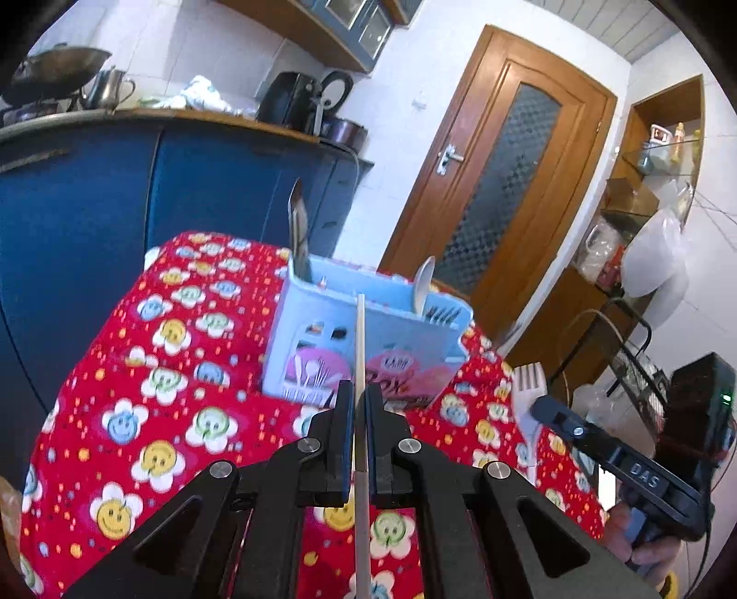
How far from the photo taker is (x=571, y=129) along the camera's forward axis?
0.96 m

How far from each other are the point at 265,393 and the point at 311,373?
58 millimetres

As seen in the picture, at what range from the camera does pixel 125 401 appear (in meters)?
0.16

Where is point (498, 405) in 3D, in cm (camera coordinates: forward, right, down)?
(33.7, 18.2, 12.0)

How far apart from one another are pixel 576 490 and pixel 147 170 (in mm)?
891

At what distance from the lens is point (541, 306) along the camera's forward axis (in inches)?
51.71

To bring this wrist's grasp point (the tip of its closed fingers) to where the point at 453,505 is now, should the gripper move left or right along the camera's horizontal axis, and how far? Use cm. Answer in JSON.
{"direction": "right", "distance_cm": 2.3}

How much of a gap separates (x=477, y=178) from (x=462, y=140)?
218 millimetres

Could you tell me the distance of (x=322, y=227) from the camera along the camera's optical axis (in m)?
1.37

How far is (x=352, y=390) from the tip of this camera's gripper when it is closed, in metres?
0.02

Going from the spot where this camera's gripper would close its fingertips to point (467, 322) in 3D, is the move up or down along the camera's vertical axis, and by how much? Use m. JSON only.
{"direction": "up", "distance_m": 0.028}

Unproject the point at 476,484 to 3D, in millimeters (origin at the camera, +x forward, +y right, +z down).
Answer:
(67, 33, 49)

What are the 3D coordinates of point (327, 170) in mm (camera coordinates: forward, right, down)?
(1094, -149, -616)

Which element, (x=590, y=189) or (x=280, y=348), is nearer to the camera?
(x=280, y=348)

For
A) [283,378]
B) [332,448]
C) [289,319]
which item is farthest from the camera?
[283,378]

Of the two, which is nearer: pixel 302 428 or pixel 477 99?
pixel 302 428

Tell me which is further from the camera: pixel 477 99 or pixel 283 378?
pixel 477 99

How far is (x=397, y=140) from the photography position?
4.404ft

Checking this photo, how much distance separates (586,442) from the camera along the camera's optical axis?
121 mm

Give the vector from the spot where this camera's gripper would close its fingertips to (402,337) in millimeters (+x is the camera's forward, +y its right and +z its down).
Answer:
(93, 32, -18)

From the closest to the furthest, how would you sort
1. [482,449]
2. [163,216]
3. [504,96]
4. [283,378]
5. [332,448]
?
[332,448] → [283,378] → [482,449] → [163,216] → [504,96]

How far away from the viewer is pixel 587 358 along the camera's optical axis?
0.72 m

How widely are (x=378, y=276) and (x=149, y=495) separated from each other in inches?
10.31

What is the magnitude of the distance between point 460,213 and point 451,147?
0.36 m

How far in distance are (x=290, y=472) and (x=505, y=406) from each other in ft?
1.17

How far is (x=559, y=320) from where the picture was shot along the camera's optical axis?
1.13 m

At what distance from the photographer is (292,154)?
32.25 inches
